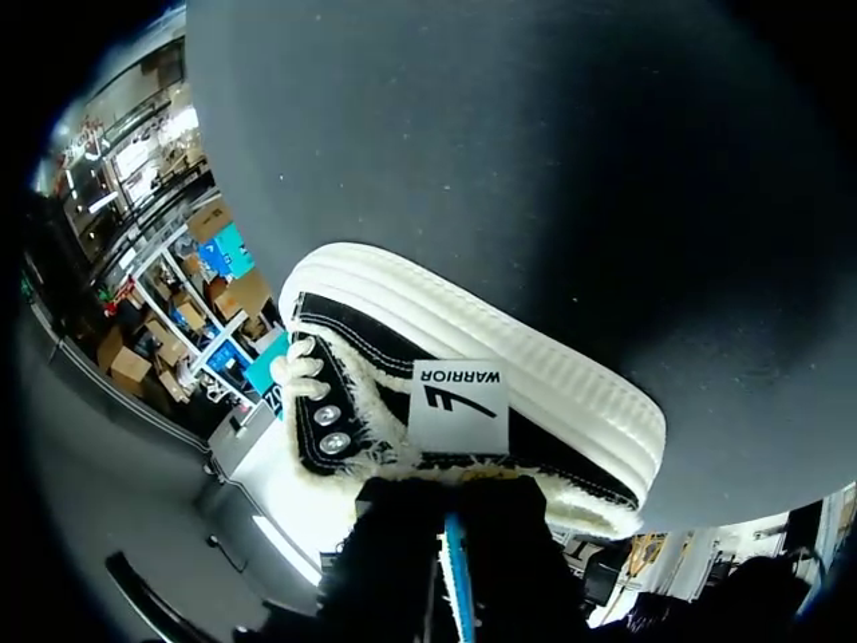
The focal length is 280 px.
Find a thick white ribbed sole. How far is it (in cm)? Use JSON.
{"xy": [581, 402], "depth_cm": 9.2}
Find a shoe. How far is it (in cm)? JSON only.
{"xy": [364, 311], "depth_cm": 12.8}
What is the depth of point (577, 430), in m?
0.088
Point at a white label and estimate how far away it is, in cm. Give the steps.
Location: (459, 395)
Edges: (410, 407), (508, 407)
Apparent size = 508 − 410 = 98 px
Physical size ≈ 3.7 cm
Distance = focal length × physical size / apparent size = 280 × 3.7 / 98 = 10.6 cm
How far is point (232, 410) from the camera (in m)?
2.765
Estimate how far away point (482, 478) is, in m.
0.087
